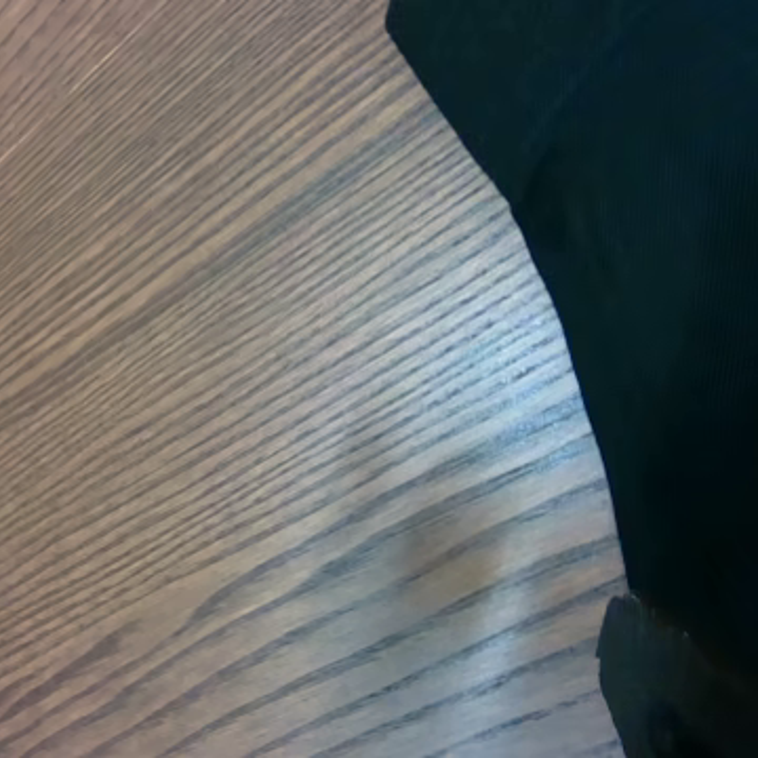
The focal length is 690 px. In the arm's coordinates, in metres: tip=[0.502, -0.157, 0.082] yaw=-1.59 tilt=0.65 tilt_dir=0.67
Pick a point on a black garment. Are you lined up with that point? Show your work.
Black garment: at (714, 140)
Going straight down, the gripper lands at: (432, 530)
Gap right in the picture ≈ 0.063 m
Gap up in the picture ≈ 0.086 m
Picture right, in the arm's axes = (cos(yaw), sin(yaw)) = (cos(-1.59), sin(-1.59)) = (-0.019, -1.000)
Picture up, in the arm's axes = (-sin(yaw), cos(yaw)) = (1.000, -0.019)
Move = gap right × picture right + gap up × picture up = 0.063 × (-0.019, -1.000) + 0.086 × (1.000, -0.019) = (0.085, -0.065) m
Goal = tip + move = (0.502, -0.157) + (0.085, -0.065) = (0.587, -0.222) m
Length of the move = √(0.085² + (-0.065)²) = 0.107 m
Lined up (within 0.02 m)? 0.107 ≥ 0.02, so no
